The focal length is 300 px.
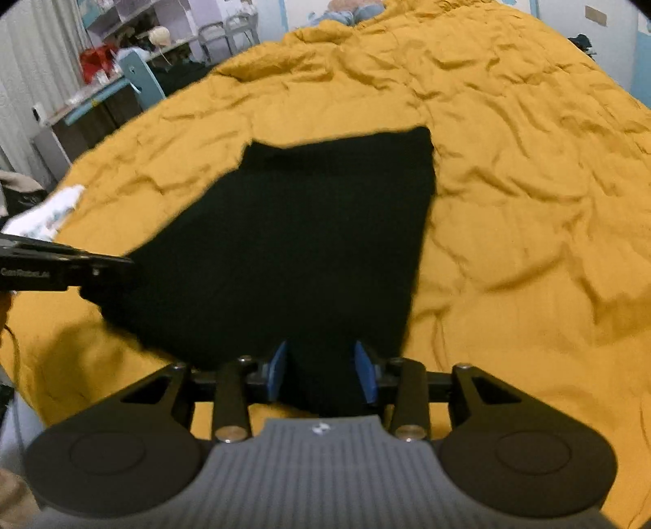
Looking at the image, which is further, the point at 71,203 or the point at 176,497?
the point at 71,203

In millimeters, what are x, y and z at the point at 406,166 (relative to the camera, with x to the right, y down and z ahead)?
(89, -113, 299)

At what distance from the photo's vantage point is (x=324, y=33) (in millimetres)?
877

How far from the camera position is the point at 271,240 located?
0.831 ft

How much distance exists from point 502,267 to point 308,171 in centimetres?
21.5

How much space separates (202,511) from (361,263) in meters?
0.20

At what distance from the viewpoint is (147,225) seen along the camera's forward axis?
1.205 feet

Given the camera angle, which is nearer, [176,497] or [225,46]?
[176,497]

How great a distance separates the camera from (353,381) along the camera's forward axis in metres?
0.16

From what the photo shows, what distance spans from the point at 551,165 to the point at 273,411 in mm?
418

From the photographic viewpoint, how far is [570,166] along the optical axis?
285mm

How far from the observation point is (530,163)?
30.9cm

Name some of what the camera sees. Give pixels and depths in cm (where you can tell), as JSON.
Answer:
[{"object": "yellow bedspread", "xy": [529, 244], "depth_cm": 22.2}, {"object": "desk", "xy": [102, 94], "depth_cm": 152.7}, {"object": "white cloth", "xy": [45, 216]}]

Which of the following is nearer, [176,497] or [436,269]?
[176,497]

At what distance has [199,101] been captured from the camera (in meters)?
0.74

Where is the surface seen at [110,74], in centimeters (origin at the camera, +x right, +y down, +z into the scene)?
(-171.0, -161.3, 161.4)

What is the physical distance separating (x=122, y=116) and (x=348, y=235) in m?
3.23

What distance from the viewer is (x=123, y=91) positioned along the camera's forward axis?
2050 mm
